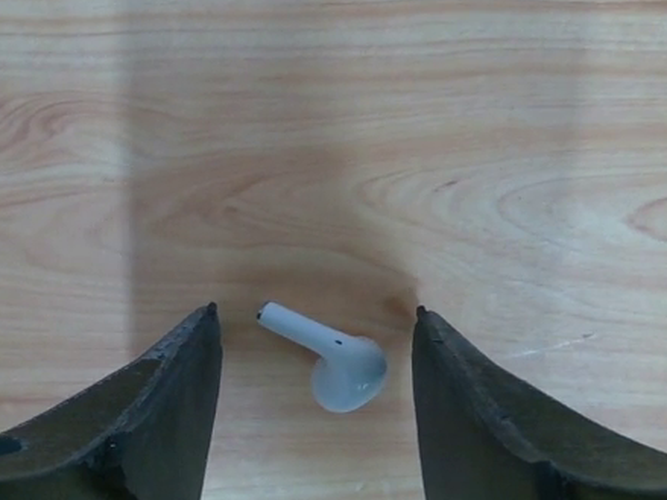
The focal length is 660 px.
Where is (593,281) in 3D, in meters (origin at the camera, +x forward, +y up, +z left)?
(0.154, -0.007, -0.060)

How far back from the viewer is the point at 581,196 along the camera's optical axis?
0.149 m

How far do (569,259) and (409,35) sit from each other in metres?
0.062

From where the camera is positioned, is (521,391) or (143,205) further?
(143,205)

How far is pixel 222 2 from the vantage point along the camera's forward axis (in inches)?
5.35

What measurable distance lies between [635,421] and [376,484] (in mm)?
66

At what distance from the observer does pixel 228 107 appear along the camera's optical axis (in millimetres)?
141

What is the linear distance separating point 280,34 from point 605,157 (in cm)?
7.6

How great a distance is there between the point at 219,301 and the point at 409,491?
6.8 centimetres

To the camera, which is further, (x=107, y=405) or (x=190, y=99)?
(x=190, y=99)

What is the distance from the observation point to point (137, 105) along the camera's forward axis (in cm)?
14.1

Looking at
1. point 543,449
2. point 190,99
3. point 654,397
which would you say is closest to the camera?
point 543,449

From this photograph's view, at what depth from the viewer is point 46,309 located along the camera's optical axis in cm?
15.1

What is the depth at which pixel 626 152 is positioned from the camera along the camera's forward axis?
14.7cm

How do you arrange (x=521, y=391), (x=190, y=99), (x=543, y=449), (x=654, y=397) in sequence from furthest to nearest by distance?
(x=654, y=397) → (x=190, y=99) → (x=521, y=391) → (x=543, y=449)

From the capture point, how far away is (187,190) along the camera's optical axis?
0.145 meters

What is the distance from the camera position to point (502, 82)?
0.465 ft

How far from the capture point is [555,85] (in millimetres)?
142

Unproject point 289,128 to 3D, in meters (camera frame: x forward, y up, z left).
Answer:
(0.143, 0.026, 0.010)

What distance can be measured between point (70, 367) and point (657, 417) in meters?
0.143

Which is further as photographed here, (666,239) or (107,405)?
(666,239)

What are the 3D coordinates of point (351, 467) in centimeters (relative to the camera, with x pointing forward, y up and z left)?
(16.4, -5.4, -0.4)

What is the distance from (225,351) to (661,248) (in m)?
0.104
